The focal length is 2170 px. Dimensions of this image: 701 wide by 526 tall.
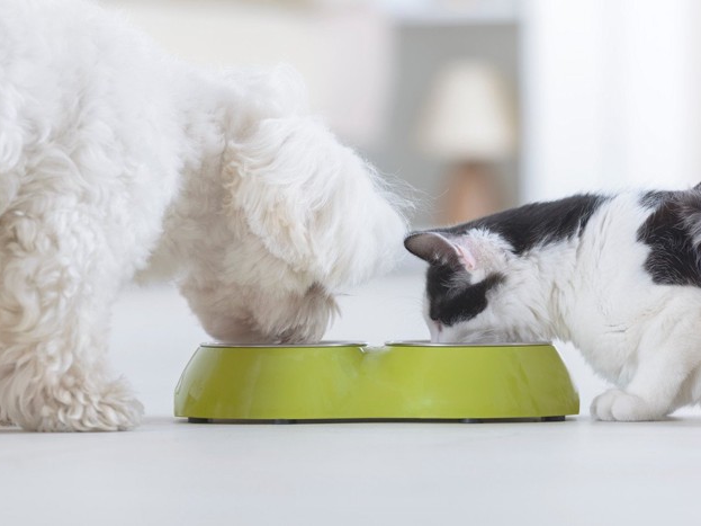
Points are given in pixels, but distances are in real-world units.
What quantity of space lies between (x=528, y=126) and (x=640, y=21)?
928mm

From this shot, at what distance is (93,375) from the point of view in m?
3.44

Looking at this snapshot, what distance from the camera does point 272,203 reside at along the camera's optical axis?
3.71m

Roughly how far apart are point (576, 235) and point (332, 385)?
690mm

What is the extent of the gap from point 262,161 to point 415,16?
9912mm

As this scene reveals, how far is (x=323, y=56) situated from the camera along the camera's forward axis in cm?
1300

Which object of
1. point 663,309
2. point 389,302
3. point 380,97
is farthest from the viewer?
point 380,97

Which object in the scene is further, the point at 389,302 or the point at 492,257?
the point at 389,302

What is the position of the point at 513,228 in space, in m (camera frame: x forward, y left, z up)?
(4.32, -0.32, 0.07)

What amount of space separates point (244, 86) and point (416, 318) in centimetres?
97

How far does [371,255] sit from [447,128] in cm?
949

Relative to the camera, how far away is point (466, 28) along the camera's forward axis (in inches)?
537

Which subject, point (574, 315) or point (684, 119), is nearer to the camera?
point (574, 315)

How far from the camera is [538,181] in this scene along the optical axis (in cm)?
1276

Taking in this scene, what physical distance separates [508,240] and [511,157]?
9.16 metres

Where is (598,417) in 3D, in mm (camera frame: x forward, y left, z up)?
(3828, -436, -271)

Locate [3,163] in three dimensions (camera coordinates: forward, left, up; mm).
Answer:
(3190, 509, 145)

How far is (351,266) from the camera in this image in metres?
3.80

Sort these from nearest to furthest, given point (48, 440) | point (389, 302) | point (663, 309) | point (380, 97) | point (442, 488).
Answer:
point (442, 488) < point (48, 440) < point (663, 309) < point (389, 302) < point (380, 97)

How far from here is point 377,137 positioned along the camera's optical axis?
13.4 metres

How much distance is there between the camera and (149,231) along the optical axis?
136 inches

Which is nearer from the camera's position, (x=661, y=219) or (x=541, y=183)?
(x=661, y=219)

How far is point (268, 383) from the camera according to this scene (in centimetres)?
370
